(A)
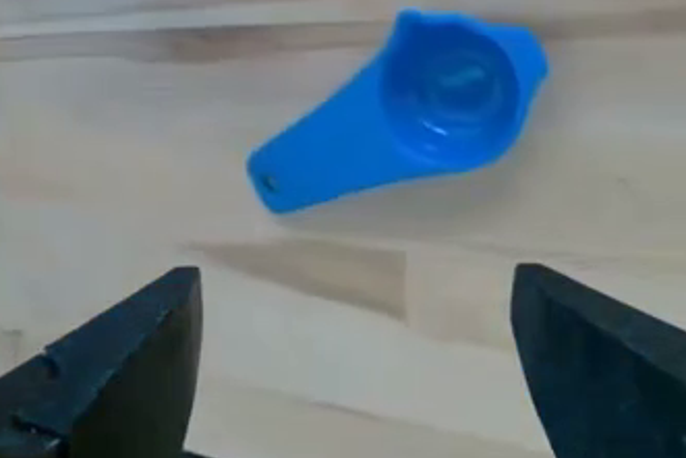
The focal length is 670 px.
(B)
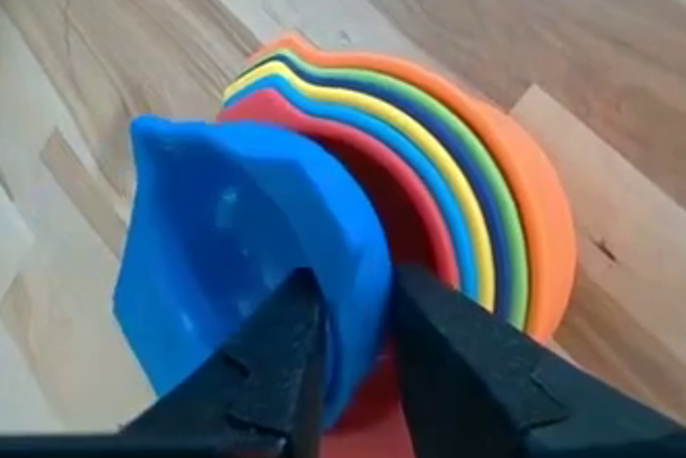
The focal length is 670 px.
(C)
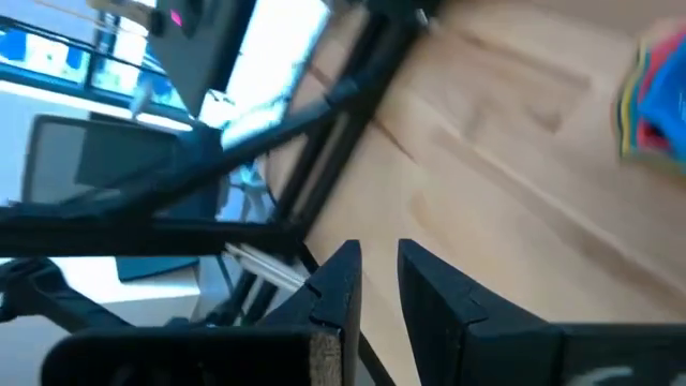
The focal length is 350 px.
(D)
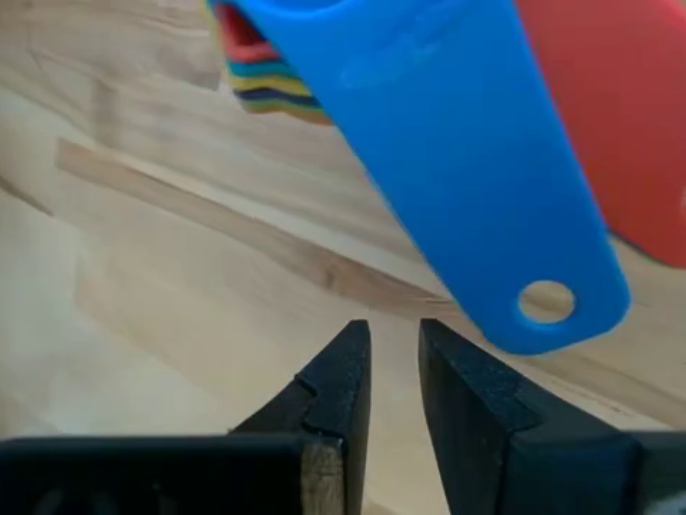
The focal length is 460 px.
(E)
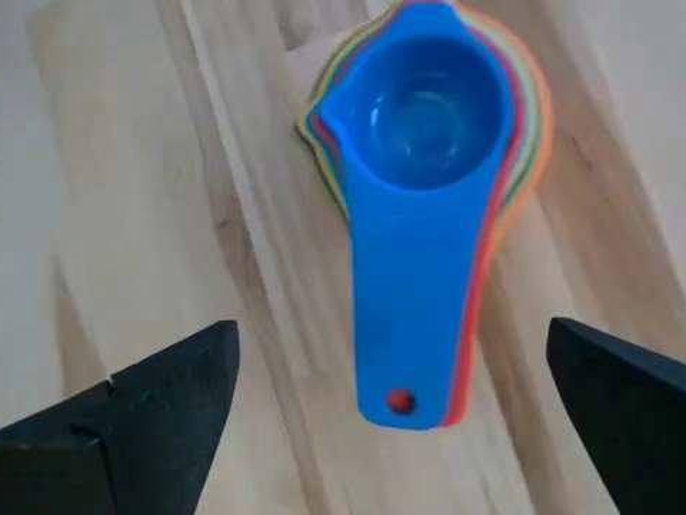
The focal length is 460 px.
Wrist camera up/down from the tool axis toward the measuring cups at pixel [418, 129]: Up
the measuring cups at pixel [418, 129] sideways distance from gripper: Right: 0.4in
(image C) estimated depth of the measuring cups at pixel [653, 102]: 6.6in
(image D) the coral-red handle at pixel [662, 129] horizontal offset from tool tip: Right: 1.5in
